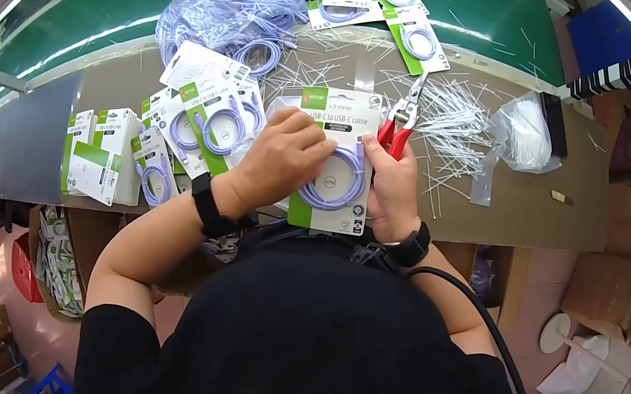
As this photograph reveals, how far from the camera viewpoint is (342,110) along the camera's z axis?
339 millimetres

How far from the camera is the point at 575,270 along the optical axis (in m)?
1.138

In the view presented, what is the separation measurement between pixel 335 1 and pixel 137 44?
499 mm

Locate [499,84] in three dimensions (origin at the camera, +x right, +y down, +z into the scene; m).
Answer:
(0.422, -0.282, 0.530)

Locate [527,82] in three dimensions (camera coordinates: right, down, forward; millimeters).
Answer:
(529, -316, 533)

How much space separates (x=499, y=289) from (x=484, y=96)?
84.6 cm

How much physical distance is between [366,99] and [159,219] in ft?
0.915

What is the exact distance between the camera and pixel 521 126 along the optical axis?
17.88 inches

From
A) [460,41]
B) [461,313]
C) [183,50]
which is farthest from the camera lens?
[460,41]

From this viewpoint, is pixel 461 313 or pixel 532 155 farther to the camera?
pixel 532 155

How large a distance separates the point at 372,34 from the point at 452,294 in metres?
0.539

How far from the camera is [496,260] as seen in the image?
1003 mm

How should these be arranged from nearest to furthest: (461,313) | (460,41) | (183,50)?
(461,313) → (183,50) → (460,41)

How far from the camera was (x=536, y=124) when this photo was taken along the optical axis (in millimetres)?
494

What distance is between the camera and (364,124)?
338 mm

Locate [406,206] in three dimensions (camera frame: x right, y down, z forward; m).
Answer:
(0.099, 0.009, 0.300)

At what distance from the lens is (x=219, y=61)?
1.561ft

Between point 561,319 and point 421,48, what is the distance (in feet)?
5.957

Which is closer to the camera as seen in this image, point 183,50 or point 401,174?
point 401,174

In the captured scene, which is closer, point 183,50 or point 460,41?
point 183,50

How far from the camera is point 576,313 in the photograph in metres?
1.083

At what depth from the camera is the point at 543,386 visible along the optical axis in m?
1.171

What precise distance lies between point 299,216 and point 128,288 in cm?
23.3
